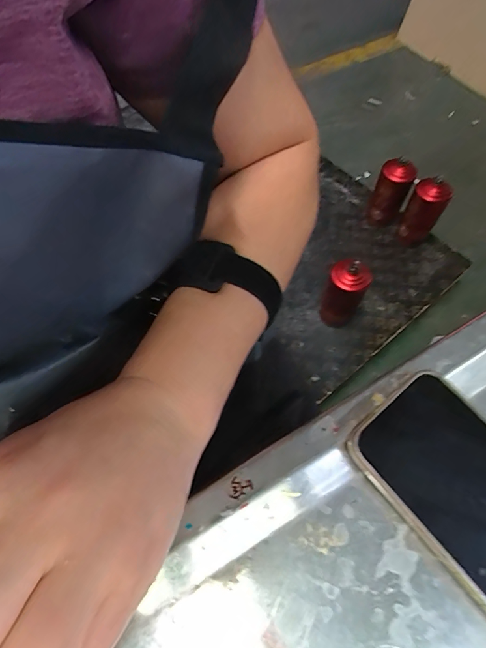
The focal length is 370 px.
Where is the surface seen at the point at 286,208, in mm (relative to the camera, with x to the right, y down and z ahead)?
(31, -81, 256)

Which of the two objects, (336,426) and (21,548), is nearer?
(21,548)

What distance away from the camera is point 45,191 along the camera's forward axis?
14.9 cm

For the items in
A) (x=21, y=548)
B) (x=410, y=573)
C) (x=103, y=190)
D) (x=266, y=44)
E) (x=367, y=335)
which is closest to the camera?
(x=21, y=548)

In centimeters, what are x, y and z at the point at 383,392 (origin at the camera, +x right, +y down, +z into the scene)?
(8.8, 4.3, 23.0)

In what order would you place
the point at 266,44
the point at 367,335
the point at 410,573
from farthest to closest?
the point at 367,335 → the point at 266,44 → the point at 410,573

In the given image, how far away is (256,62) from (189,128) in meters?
0.07

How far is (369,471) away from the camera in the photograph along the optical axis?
0.20m

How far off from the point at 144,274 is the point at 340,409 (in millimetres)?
144

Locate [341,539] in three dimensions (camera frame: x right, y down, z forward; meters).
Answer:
(0.054, 0.118, 0.201)

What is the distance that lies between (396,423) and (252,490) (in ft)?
0.30

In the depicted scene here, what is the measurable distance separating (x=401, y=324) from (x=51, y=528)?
88.8cm

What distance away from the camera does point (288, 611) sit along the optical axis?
186mm

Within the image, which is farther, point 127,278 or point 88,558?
point 127,278

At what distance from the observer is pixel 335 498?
8.25 inches

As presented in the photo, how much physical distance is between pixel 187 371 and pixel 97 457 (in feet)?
0.22

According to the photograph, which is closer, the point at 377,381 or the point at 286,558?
the point at 286,558

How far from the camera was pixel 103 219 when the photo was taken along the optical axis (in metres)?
0.17

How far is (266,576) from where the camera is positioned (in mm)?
193

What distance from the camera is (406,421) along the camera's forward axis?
21.2cm

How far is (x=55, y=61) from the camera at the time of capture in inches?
4.97

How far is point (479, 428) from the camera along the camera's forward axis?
0.21m

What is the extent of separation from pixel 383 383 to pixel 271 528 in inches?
4.32
